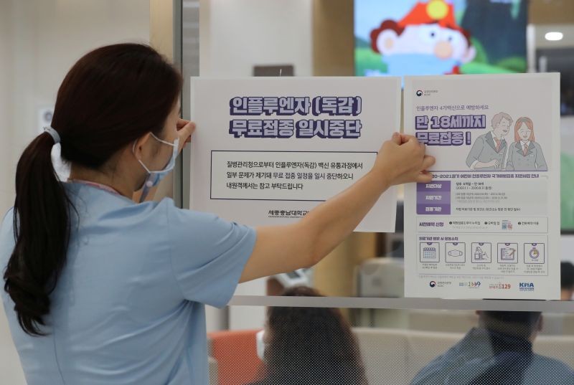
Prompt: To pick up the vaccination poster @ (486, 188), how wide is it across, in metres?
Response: About 0.280 m, judging by the image.

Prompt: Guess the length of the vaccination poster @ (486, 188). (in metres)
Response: 0.412 m or so.

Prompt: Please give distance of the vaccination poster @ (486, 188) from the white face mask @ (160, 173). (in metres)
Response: The distance is about 0.624 m.

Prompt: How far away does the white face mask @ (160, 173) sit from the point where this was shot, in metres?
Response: Around 1.685 m.

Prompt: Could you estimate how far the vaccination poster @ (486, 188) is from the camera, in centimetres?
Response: 192.5 cm, roughly.

